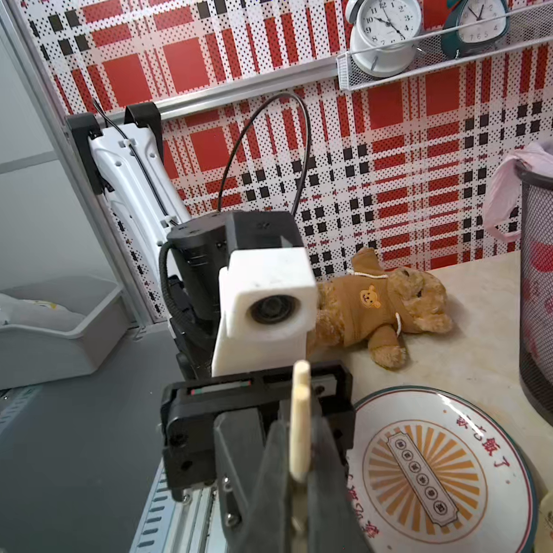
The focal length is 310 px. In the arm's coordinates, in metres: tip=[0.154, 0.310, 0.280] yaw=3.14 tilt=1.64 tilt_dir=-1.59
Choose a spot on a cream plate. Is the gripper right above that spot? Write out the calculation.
Cream plate: at (442, 488)
Where the gripper would land: below the image
Gap right in the image ≈ 0.110 m
Gap up in the image ≈ 0.149 m
Image right, in the arm's axes = (cos(yaw), sin(yaw)) = (cos(3.14), sin(3.14)) = (-1.000, 0.002)
Image up, in the arm's axes = (-sin(yaw), cos(yaw)) = (-0.002, -1.000)
Move = gap right × image right + gap up × image up = 0.110 × (-1.000, 0.002) + 0.149 × (-0.002, -1.000) = (-0.110, -0.149) m
Target = tip + move = (0.154, 0.310) + (-0.110, -0.149) = (0.044, 0.161) m
Length of the move = √((-0.110)² + (-0.149)²) = 0.185 m
Lined up (within 0.02 m)? 0.185 ≥ 0.02, so no
